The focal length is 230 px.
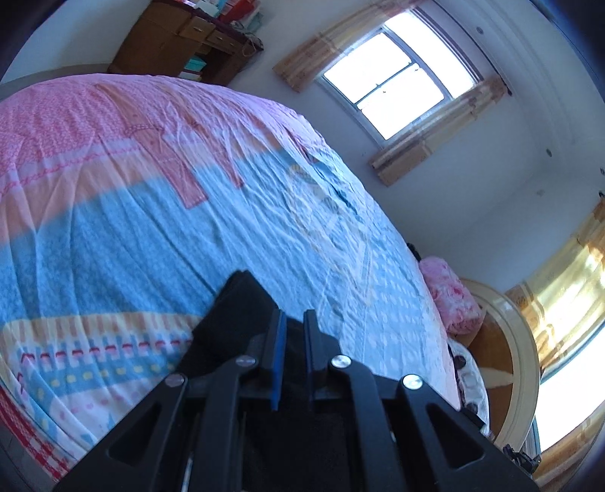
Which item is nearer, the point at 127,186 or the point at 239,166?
the point at 127,186

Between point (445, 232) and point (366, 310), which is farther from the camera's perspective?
point (445, 232)

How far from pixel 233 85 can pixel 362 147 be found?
4.821 ft

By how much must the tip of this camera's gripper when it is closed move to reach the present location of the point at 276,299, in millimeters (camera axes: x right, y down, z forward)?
(-22, 13, 140)

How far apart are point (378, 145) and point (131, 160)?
2.26 metres

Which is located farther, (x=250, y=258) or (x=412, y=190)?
(x=412, y=190)

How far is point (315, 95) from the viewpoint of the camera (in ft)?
5.95

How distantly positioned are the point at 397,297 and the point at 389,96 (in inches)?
82.99

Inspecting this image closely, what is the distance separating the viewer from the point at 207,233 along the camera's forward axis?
9.13 inches

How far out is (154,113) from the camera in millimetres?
233

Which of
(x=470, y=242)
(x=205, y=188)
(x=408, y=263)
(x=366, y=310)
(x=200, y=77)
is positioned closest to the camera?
(x=205, y=188)

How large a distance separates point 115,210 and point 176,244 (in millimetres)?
67

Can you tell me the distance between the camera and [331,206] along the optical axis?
2.002ft

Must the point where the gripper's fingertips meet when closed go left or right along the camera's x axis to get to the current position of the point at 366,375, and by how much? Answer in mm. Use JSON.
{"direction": "right", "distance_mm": 24}

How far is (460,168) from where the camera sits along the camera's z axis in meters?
1.80

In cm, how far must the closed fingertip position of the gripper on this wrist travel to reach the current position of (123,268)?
13.0

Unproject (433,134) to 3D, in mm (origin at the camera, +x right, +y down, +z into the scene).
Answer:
(1261, -1133, 1619)

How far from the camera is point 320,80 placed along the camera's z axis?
173.4 cm

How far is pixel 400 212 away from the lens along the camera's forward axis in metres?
2.21

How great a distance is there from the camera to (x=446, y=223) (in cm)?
212.0

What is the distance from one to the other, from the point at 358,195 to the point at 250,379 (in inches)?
41.54

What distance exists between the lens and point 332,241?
19.80 inches

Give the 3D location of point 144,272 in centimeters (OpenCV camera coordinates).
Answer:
(-11.6, 1.1, 15.1)

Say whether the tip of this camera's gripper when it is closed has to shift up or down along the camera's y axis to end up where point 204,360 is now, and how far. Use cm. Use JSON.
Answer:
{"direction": "down", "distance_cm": 3.6}

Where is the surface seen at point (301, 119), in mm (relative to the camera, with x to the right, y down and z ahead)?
(34, -788, 1141)

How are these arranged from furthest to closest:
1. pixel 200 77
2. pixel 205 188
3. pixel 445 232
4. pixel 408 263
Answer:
pixel 445 232 → pixel 200 77 → pixel 408 263 → pixel 205 188

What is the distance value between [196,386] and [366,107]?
8.037 ft
